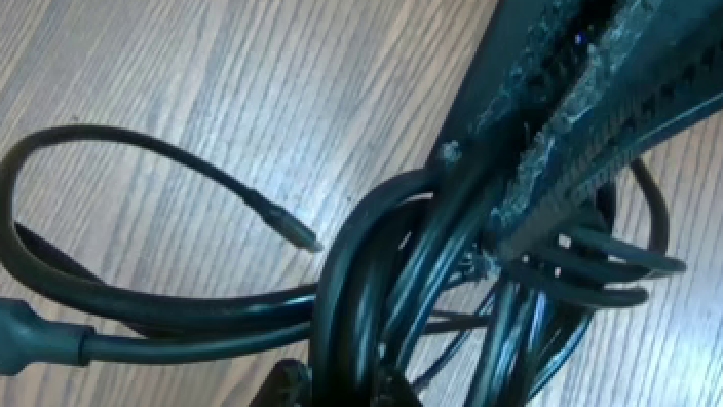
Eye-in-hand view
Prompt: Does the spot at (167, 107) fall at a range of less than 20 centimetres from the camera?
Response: no

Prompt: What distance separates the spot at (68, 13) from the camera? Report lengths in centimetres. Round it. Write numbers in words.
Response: forty-four centimetres

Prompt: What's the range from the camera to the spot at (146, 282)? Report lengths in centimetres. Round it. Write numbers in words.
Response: forty-two centimetres

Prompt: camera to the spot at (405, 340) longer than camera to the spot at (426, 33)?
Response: no

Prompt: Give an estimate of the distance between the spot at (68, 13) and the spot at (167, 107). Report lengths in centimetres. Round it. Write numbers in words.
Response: nine centimetres

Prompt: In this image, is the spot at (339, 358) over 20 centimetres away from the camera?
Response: no

